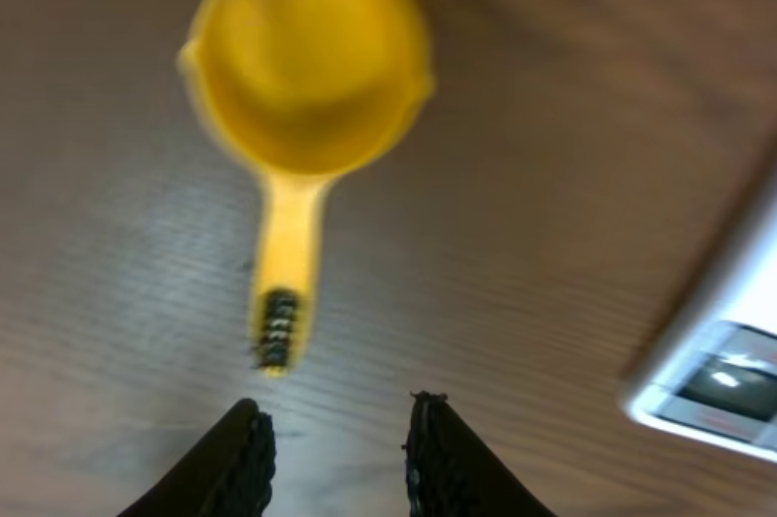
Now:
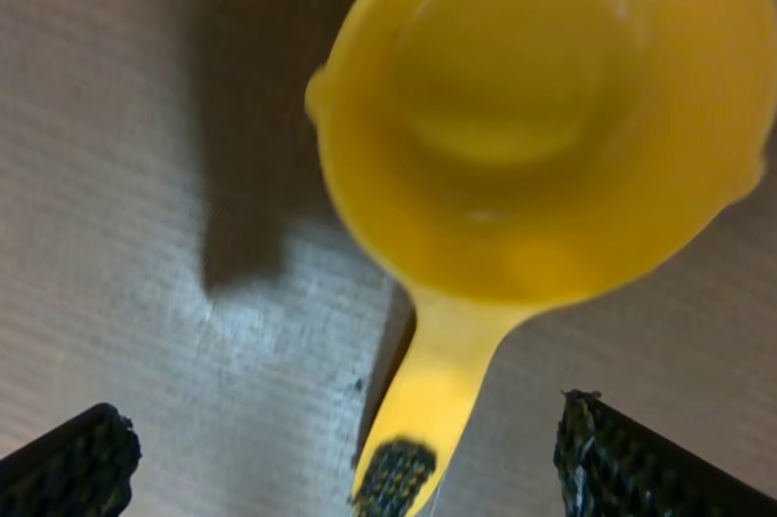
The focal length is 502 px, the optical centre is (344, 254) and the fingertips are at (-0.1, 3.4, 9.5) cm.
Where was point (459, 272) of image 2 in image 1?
[290, 160]
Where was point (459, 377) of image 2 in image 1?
[306, 236]
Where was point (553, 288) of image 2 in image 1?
[341, 163]
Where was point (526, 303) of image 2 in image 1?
[332, 172]
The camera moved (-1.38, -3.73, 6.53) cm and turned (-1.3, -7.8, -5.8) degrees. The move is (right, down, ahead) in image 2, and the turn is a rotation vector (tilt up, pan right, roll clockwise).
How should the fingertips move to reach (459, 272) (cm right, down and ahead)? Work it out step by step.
Same point in image 1: (290, 160)
Lens distortion: small
Corrected for the turn = (290, 160) rotated by (1.3, 7.8, 5.8) degrees = (369, 147)
Disparity in y = 147 - 272 = -125 px
Pixels from centre = 147 - 254 = -107 px
Depth = (focal length · move down - pixels from centre · move ahead) / disparity = (502 · (-3.73) - (-107) · 6.53) / (-125) = (-1872.46 - (-698.71)) / (-125) = -1173.75 / (-125) = 9.4 cm
Right of the camera = (x - centre x) · depth / focal length = (459 - 344) · 9.4 / 502 = 2.2 cm
Down from the camera = (y - centre y) · depth / focal length = (272 - 254) · 9.4 / 502 = 0.3 cm
From the fingertips = (right, down, depth) - fingertips = (2.2, 0.3, 9.4) - (-0.1, 3.4, 9.5) = (2.3, -3.1, -0.1) cm
Would the fingertips close on that exact spot? no
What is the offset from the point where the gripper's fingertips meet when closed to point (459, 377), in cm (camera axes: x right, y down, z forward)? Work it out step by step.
Same point in image 1: (306, 236)
Lens distortion: small
Corrected for the turn = (306, 236) rotated by (1.3, 7.8, 5.8) degrees = (377, 224)
Disparity in y = 224 - 377 = -153 px
Pixels from centre = 224 - 254 = -30 px
Depth = (focal length · move down - pixels from centre · move ahead) / disparity = (502 · (-3.73) - (-30) · 6.53) / (-153) = (-1872.46 - (-195.9)) / (-153) = -1676.56 / (-153) = 11.0 cm
Right of the camera = (x - centre x) · depth / focal length = (459 - 344) · 11.0 / 502 = 2.5 cm
Down from the camera = (y - centre y) · depth / focal length = (377 - 254) · 11.0 / 502 = 2.7 cm
From the fingertips = (right, down, depth) - fingertips = (2.5, 2.7, 11.0) - (-0.1, 3.4, 9.5) = (2.6, -0.7, 1.5) cm
Would the fingertips close on that exact spot? no
